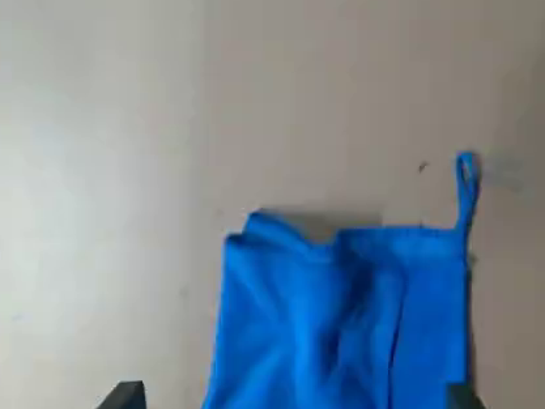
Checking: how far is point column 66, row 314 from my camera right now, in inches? approx. 13 inches
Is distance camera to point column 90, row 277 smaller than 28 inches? yes
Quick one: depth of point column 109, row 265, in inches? approx. 13 inches
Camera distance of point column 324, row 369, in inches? approx. 12 inches
